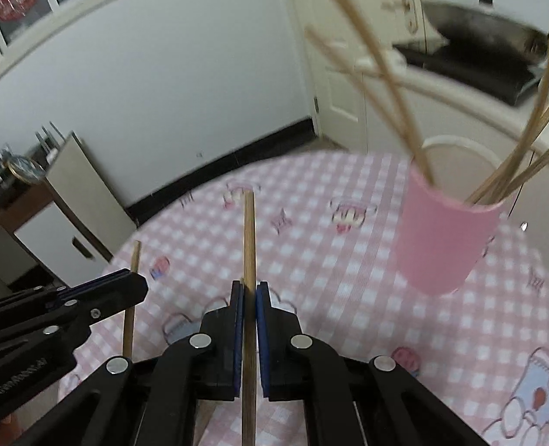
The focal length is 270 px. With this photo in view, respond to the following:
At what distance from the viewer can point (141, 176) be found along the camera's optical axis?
1429mm

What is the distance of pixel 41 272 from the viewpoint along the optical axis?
4.324 ft

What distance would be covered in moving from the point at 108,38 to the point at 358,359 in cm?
150.8

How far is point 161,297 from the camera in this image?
0.853ft

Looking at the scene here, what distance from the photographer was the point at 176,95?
1250mm

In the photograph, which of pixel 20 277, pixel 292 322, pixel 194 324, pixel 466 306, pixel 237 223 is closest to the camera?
pixel 292 322

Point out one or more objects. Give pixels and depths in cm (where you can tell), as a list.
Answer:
- low cabinet (75, 209): 80.8 cm
- dark pan (479, 34)
- pink cup (444, 240): 15.4 cm

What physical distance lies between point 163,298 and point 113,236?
1.02m

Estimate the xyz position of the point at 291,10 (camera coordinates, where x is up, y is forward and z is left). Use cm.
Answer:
(116.7, 114.2, -12.8)

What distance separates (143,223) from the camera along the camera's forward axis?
1521mm

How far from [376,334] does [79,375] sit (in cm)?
30.3

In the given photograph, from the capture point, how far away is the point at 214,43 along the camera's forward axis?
1162 mm

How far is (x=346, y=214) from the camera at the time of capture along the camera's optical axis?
285mm

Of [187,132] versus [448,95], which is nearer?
[448,95]

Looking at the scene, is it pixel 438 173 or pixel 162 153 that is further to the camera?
pixel 162 153

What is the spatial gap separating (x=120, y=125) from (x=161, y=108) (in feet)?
0.78

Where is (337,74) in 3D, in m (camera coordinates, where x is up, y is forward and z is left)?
(0.763, 1.217, -0.344)

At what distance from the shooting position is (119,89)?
1.08 metres
